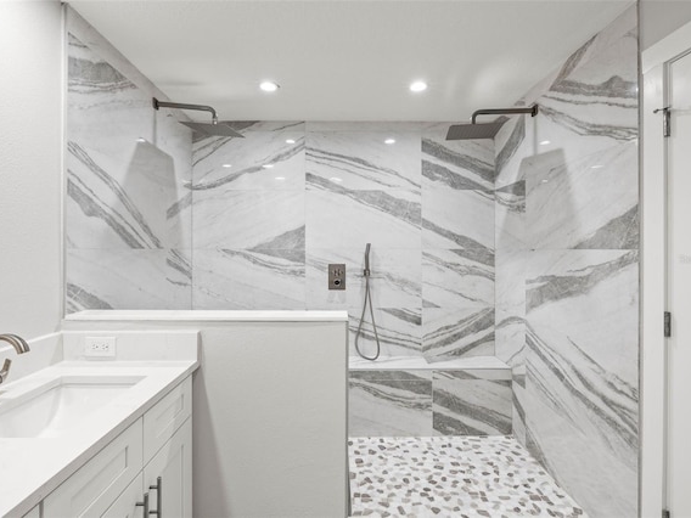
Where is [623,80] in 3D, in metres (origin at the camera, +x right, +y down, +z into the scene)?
(1.26, -0.81, 1.83)

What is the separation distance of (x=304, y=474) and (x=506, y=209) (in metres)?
2.44

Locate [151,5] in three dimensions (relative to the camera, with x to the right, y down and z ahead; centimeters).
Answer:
(-87, -114, 173)

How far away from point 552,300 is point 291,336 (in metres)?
1.63

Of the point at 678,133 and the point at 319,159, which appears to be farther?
the point at 319,159

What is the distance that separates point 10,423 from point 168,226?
1818mm

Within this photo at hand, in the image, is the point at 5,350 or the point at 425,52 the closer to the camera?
the point at 5,350

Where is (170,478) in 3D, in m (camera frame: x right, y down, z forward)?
(-0.66, 0.83, 1.46)

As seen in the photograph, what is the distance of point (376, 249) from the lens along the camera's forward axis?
3.31 metres

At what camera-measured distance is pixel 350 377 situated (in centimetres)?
297

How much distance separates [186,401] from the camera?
162cm

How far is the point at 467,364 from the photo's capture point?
122 inches

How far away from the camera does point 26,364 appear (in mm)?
1461

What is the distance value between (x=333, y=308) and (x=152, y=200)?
1.61 m

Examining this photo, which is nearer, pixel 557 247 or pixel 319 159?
pixel 557 247

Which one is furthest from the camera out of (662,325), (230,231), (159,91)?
(230,231)

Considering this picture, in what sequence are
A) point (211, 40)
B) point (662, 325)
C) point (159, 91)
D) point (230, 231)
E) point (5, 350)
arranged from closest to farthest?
1. point (5, 350)
2. point (662, 325)
3. point (211, 40)
4. point (159, 91)
5. point (230, 231)

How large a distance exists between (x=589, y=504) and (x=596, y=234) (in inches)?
54.8

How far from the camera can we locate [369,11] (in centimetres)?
179

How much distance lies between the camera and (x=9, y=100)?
1.40 meters

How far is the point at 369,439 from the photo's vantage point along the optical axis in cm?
291

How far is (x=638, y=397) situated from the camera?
1.75 m

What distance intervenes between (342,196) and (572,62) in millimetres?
1779
